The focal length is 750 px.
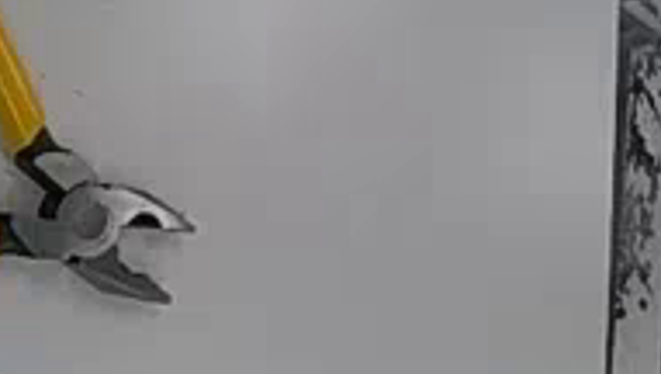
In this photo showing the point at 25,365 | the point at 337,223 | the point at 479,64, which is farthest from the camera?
the point at 479,64

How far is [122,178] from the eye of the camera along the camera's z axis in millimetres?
218

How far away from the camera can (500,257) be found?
1.253 feet

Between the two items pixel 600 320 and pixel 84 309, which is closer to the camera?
pixel 84 309

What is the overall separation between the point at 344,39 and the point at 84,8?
11.6 cm

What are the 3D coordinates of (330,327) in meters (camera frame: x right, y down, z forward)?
(-0.001, 0.053, 0.289)

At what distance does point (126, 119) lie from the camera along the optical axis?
0.719 ft

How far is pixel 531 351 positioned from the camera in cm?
40.5

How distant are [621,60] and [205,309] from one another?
2.46m

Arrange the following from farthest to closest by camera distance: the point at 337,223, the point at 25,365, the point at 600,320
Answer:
1. the point at 600,320
2. the point at 337,223
3. the point at 25,365

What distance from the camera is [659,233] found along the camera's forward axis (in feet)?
8.80

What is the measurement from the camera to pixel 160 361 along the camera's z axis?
229mm

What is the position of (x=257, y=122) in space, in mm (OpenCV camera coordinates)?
(-26, -22, 260)

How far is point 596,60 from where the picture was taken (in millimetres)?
472

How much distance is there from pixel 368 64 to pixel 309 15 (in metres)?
0.04

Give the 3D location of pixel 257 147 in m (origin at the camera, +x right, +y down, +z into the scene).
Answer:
(-0.026, -0.014, 0.260)

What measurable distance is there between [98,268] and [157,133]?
48mm

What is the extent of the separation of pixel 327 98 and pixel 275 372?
10.3 cm

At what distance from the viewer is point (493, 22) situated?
1.248 ft

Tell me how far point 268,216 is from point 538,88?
0.21m

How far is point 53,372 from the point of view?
0.659 ft

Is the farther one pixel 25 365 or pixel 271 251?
pixel 271 251

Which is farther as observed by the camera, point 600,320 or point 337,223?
point 600,320
